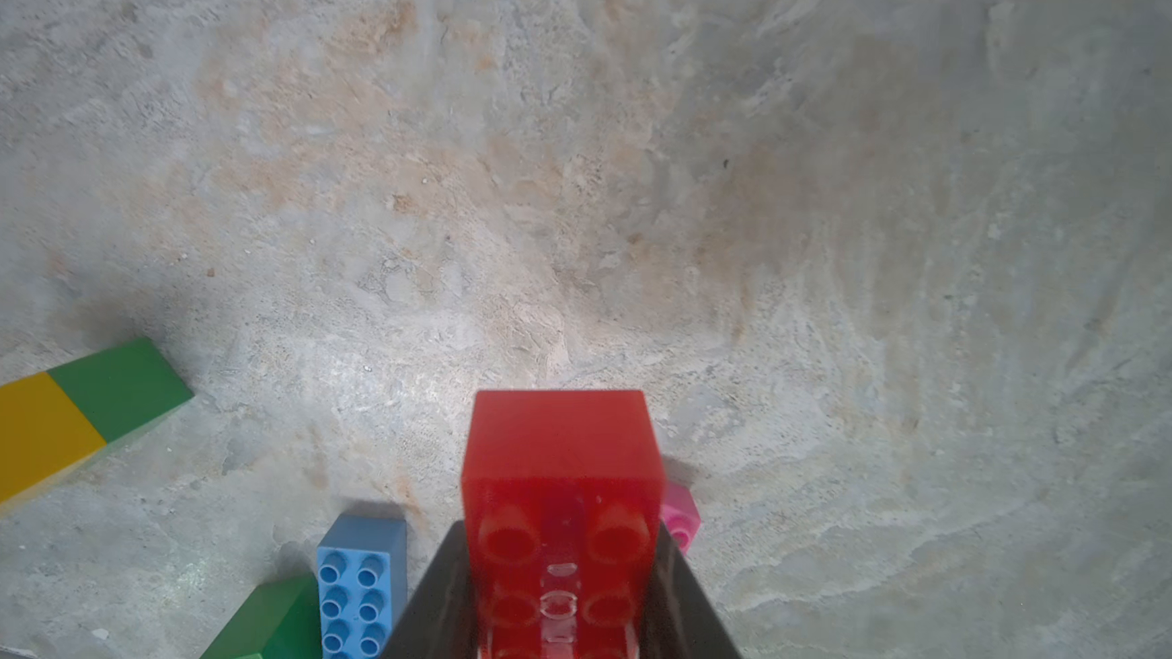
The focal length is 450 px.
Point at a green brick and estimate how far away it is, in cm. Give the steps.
Location: (123, 383)
Endpoints: (102, 351), (143, 424)
Size in the image = √((143 - 102)² + (424 - 351)²) = 84 px
Actual size ≈ 3.2 cm
Depth = focal length · actual size / size in the image = 450 · 3.2 / 84 = 17.1 cm
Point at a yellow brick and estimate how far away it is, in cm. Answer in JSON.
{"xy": [24, 436], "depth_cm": 15.2}
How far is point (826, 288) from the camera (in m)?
0.181
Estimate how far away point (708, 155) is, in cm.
17.4
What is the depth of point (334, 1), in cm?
17.0
